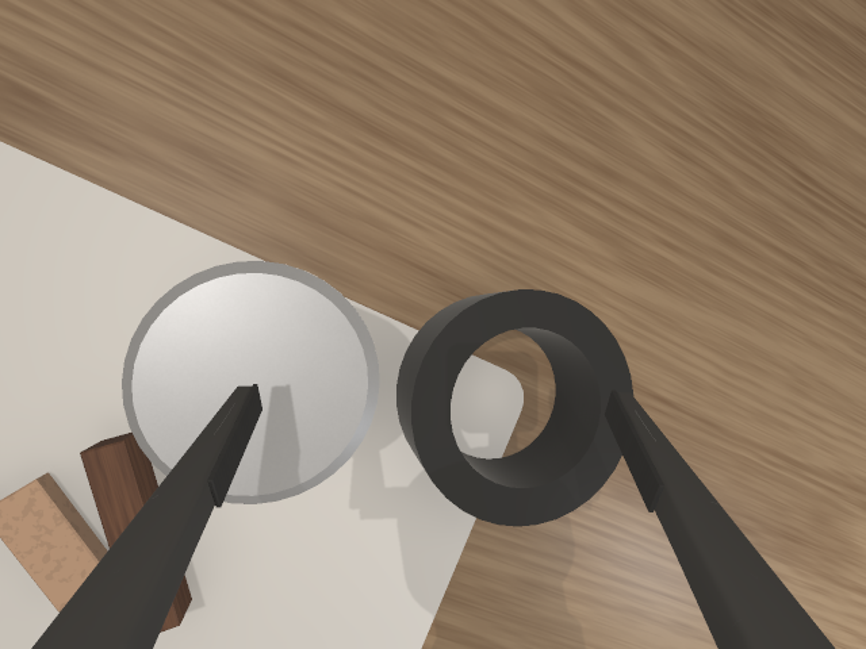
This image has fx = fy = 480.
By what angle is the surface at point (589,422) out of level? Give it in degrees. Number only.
90
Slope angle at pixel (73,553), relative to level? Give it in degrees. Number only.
0
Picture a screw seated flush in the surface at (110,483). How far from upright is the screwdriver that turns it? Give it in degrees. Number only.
0
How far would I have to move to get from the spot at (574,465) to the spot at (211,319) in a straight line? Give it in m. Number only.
0.177
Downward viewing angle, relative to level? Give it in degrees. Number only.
78
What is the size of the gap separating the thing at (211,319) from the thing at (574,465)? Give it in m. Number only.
0.023
